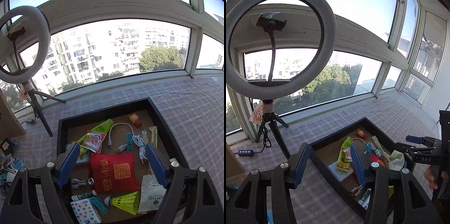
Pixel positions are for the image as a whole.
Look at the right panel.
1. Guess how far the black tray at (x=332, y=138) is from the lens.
384 mm
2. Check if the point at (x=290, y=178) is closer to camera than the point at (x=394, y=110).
yes
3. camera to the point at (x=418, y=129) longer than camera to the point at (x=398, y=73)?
no
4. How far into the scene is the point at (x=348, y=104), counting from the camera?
655 mm
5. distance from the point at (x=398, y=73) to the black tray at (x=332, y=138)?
1235 mm
